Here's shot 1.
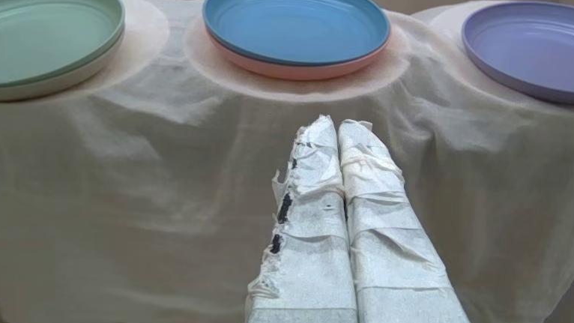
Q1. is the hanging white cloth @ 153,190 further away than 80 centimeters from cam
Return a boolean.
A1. false

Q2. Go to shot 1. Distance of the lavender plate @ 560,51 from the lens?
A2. 52.8 centimeters

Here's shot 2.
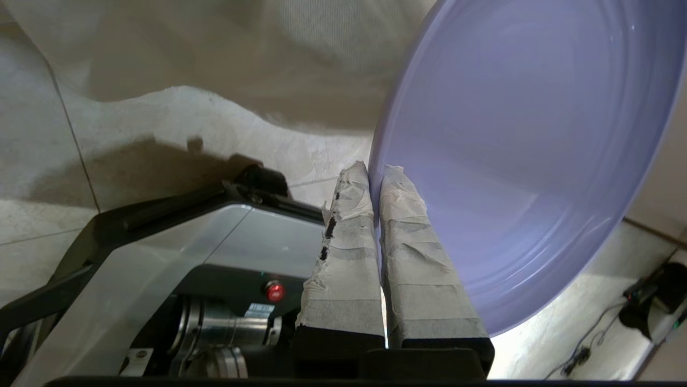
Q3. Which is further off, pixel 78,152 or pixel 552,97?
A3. pixel 78,152

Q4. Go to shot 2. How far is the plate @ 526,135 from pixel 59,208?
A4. 66.9 centimeters

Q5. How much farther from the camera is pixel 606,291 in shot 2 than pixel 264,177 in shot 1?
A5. 166.6 centimeters

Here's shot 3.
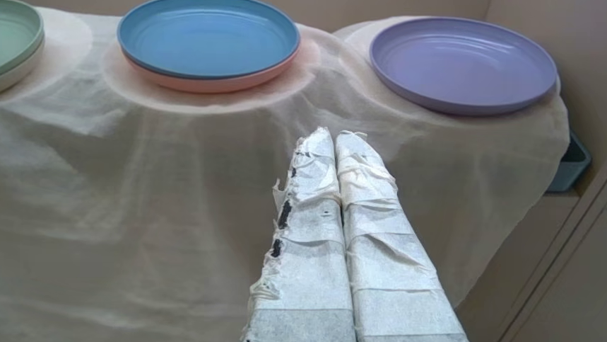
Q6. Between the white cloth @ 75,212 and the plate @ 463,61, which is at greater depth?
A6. the plate

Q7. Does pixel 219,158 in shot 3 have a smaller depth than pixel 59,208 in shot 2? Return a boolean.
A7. true

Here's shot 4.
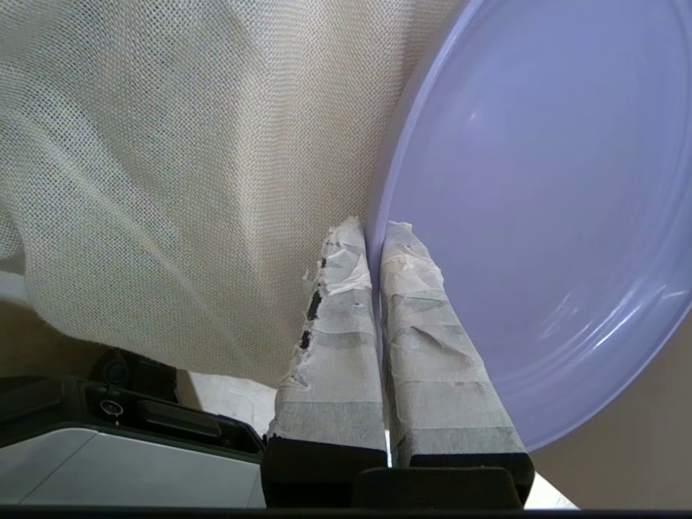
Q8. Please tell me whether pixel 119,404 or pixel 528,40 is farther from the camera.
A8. pixel 119,404

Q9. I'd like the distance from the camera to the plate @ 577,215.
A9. 20.0 centimeters

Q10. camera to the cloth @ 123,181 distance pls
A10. 11.6 centimeters

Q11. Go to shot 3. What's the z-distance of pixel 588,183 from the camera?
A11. 47.9 centimeters

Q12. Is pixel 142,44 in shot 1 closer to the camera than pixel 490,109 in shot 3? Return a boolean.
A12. false

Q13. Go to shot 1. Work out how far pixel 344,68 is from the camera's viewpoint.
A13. 45.9 centimeters

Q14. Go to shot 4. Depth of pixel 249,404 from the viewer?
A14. 76.0 centimeters

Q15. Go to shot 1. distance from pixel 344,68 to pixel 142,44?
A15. 21.0 centimeters

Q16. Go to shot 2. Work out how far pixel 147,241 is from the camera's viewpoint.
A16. 40.5 centimeters

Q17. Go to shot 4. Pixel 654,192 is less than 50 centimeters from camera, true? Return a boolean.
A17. true

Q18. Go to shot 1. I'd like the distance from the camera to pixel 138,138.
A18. 43.5 centimeters

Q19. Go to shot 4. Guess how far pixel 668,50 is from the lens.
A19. 18.3 centimeters

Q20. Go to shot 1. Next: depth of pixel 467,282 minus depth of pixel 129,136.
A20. 8.8 centimeters

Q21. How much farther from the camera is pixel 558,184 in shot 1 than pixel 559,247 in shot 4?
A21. 25.9 centimeters

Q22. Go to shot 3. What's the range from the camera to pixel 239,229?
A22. 45.7 centimeters

